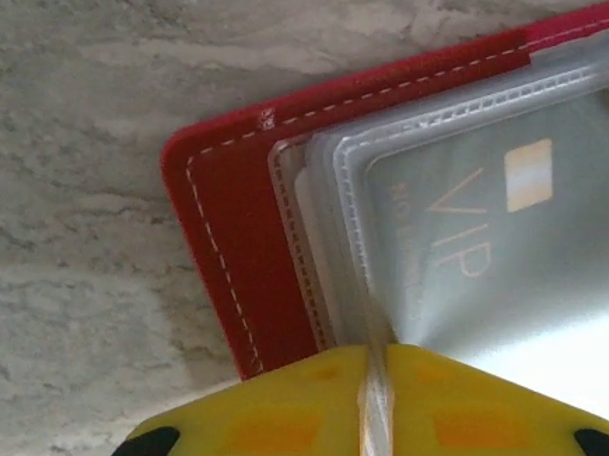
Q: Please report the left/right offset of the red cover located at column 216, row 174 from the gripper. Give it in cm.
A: I'd say 2.2 cm to the left.
